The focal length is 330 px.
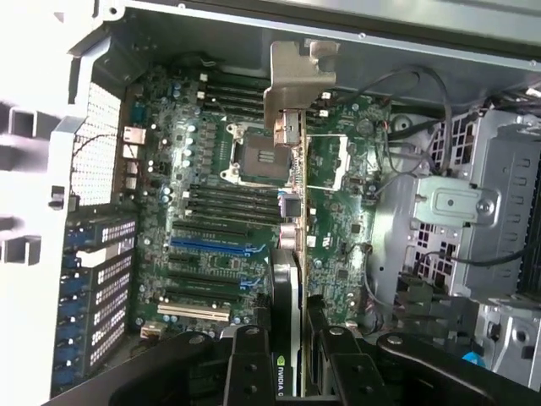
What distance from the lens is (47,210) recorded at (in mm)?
252

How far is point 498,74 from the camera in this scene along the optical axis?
29.1cm

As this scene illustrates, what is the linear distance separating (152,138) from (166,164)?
3.5 centimetres

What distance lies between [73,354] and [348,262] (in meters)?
0.306

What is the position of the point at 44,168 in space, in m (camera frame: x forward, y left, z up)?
(0.410, 0.280, 0.048)

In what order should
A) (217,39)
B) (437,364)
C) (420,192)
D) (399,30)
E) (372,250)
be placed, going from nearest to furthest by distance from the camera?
1. (437,364)
2. (399,30)
3. (217,39)
4. (420,192)
5. (372,250)

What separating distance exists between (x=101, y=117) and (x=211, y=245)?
18.1 centimetres

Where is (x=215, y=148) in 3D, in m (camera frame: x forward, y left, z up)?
(0.401, 0.066, 0.070)

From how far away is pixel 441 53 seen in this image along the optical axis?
260 mm

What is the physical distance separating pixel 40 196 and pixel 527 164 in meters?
0.558

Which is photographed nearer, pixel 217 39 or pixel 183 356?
pixel 183 356

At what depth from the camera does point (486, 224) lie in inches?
13.39

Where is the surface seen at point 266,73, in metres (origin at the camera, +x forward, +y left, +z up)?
(0.386, 0.003, 0.156)

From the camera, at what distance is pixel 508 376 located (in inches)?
12.53

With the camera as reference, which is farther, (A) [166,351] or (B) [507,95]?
(B) [507,95]

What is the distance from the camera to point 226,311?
0.406 metres

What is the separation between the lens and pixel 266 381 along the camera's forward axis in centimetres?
7.8

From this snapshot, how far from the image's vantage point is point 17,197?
0.410m

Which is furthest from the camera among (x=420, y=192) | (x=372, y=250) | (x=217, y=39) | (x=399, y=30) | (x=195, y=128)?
(x=372, y=250)

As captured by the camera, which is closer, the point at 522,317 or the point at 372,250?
the point at 522,317

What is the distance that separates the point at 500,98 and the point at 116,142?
16.31 inches

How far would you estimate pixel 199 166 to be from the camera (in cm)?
40.1

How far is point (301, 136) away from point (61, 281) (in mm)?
226
